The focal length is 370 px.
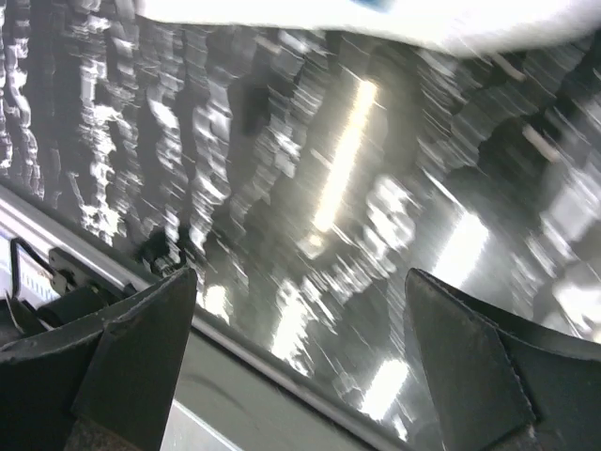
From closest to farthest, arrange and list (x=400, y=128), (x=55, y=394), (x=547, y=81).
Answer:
1. (x=55, y=394)
2. (x=547, y=81)
3. (x=400, y=128)

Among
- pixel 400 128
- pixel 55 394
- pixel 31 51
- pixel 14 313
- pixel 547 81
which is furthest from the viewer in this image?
pixel 31 51

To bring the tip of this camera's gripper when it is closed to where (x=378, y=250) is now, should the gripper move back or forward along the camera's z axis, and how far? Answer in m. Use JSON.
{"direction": "forward", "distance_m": 0.123}

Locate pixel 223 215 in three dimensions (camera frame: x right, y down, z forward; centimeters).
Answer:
(-7.2, -1.2, 33.0)

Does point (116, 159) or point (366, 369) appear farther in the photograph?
point (116, 159)

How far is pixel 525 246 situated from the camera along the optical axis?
226 mm

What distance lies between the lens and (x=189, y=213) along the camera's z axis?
1.144 ft

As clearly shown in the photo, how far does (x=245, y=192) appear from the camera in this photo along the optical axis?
1.020ft

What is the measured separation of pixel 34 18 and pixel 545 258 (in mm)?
494

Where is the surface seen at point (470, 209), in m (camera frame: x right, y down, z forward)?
(0.106, -0.012, 0.234)

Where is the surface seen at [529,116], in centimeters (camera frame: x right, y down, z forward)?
(12.6, -6.4, 20.4)

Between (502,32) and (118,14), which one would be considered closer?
(502,32)

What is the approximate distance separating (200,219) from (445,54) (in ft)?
0.792

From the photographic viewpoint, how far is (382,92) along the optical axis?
0.774 feet

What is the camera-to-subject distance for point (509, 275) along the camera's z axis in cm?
23.5

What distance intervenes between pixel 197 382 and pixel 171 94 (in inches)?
12.33

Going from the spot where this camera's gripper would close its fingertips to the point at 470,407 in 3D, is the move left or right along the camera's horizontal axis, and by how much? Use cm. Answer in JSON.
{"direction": "right", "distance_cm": 4.5}

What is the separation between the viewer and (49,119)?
1.318ft

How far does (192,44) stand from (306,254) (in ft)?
0.623

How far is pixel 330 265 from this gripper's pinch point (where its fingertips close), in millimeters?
148

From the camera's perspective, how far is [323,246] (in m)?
0.293

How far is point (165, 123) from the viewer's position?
0.327m

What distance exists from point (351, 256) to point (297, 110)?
11.6 cm

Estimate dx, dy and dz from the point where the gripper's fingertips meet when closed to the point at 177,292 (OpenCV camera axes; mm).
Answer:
(-42, 3, -22)

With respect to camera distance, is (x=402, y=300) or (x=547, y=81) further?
(x=402, y=300)

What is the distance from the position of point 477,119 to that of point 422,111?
3.3cm

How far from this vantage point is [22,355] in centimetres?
6.5
